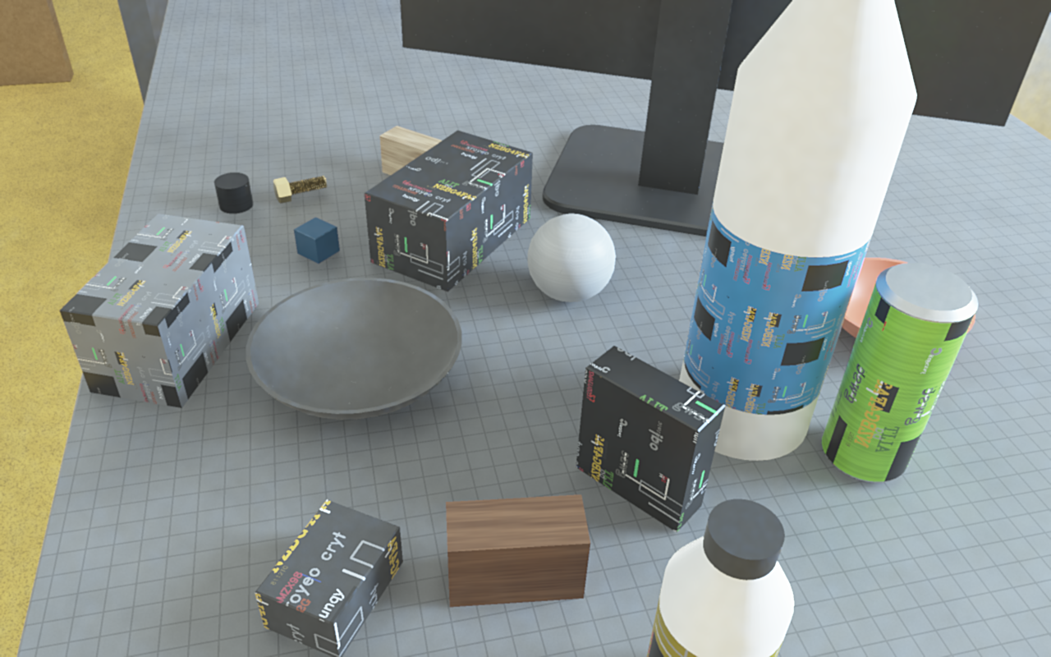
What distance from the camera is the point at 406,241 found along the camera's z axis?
68.0cm

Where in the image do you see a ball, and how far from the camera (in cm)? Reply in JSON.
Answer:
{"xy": [571, 258], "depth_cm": 63.7}

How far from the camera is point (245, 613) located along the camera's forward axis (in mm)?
461

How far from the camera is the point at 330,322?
636 millimetres

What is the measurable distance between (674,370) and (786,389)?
114 millimetres

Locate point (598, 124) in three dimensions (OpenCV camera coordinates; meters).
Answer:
(0.077, -0.215, 0.929)

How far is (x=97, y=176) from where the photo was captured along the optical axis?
8.334 ft

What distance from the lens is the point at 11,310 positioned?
2.04 m

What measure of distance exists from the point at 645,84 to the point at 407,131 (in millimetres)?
330

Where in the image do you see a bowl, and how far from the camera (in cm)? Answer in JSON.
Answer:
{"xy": [354, 347], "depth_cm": 62.5}

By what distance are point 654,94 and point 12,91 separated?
2.94 m

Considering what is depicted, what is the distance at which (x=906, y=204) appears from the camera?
81.7 cm

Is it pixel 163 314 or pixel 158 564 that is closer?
pixel 158 564

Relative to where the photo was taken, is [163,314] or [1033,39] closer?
[163,314]

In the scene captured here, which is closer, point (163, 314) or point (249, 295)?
point (163, 314)

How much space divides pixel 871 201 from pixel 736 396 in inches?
5.56

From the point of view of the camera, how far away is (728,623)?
0.35 meters

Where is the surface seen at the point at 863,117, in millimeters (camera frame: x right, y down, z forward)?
(159, -99, 413)

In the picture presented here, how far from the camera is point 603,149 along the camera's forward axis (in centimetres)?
86.2
